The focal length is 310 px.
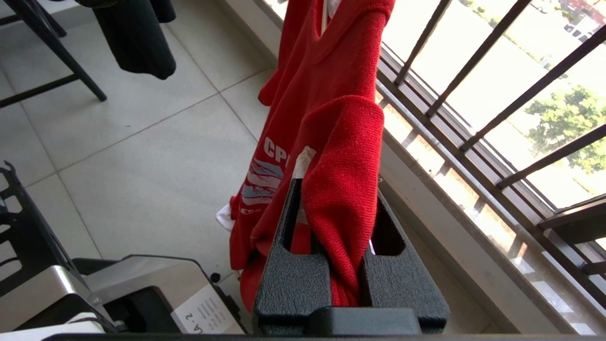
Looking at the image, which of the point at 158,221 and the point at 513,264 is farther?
the point at 158,221

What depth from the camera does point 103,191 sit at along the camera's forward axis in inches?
38.02

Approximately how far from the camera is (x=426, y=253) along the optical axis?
999 mm

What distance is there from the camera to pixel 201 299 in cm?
64.9

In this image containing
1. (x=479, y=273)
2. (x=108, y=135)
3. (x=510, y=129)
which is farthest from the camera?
(x=108, y=135)

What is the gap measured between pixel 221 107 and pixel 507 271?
39.89 inches

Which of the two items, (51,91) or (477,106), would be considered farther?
(51,91)

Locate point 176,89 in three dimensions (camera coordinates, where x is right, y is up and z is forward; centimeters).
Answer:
(-48.1, 31.3, 114.7)

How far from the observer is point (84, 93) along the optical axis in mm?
1111

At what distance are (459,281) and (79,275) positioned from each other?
0.98m

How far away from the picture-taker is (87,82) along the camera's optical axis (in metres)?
1.02

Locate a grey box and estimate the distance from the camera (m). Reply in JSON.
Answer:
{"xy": [141, 293], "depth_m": 0.646}

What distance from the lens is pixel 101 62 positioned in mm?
1175

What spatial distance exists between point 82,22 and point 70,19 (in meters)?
0.04

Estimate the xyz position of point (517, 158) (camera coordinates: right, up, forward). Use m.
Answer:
(0.514, 0.033, 0.731)

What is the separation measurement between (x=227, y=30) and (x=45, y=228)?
1074 millimetres

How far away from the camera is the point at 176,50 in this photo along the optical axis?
4.044 ft

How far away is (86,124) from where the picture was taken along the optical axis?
3.476ft
